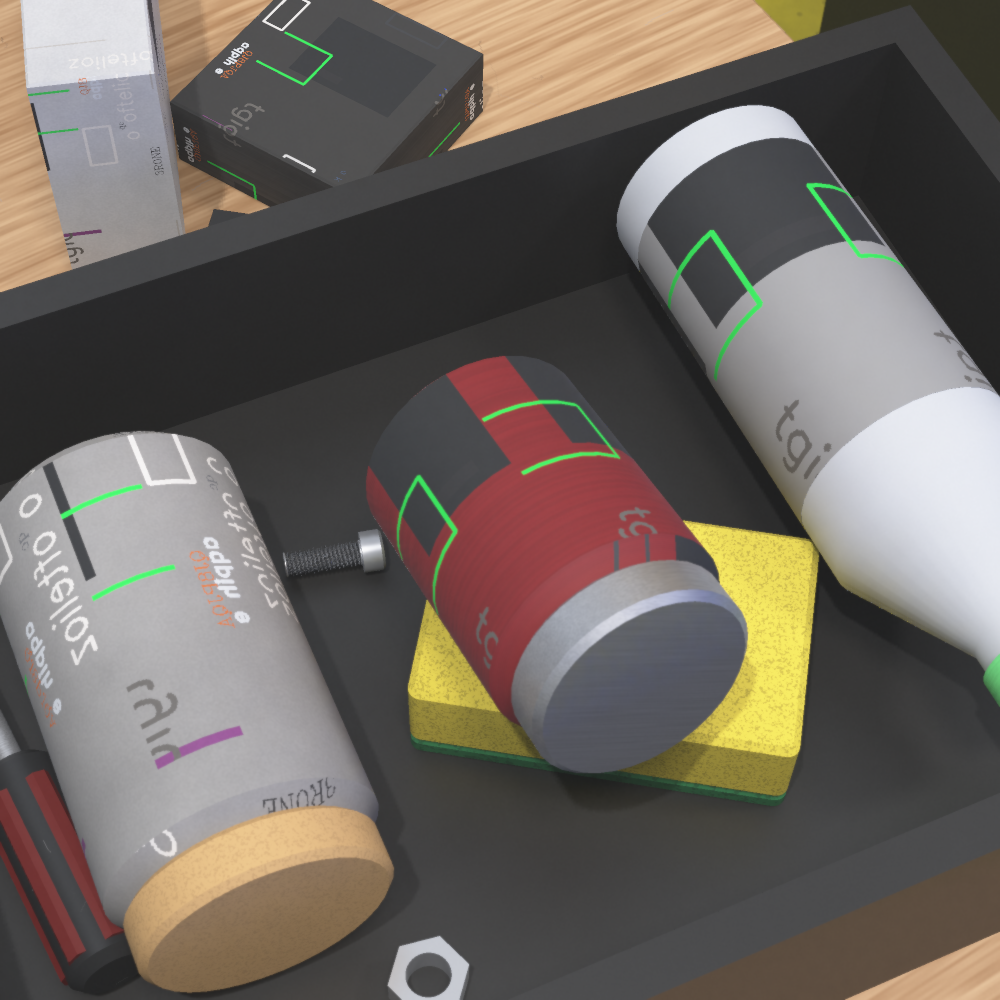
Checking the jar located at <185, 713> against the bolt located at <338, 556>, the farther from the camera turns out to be the bolt.
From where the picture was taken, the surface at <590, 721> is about 0.50 meters away.
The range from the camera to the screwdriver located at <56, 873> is 0.54 meters.
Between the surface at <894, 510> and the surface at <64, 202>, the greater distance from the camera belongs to the surface at <64, 202>.
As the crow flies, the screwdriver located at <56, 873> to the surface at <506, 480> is 0.16 meters.
